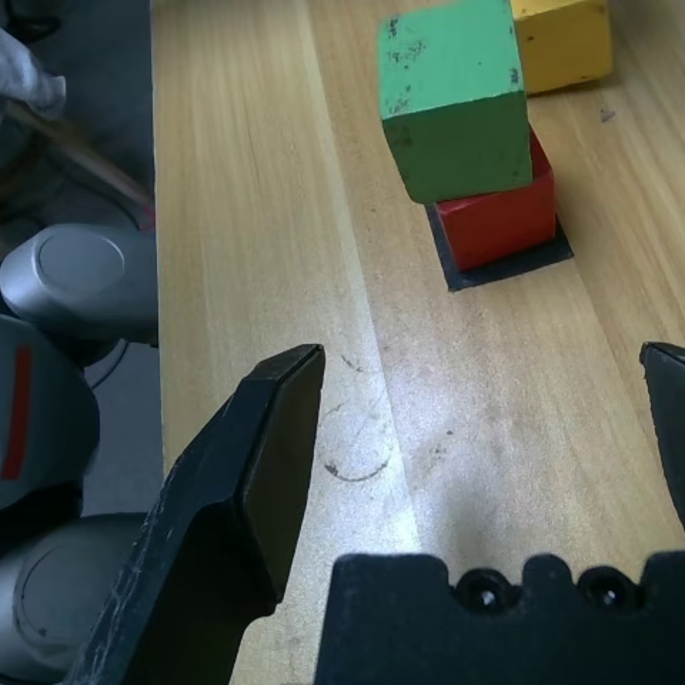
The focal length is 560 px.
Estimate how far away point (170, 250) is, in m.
0.250
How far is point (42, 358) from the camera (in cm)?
37.4
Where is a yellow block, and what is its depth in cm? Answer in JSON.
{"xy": [564, 34], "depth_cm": 22.3}
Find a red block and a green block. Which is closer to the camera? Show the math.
Red block: pixel (491, 227), depth ≈ 19.5 cm
Green block: pixel (450, 63), depth ≈ 15.2 cm
Comparison: 15.2 < 19.5
Closer: green block
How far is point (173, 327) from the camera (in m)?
0.233
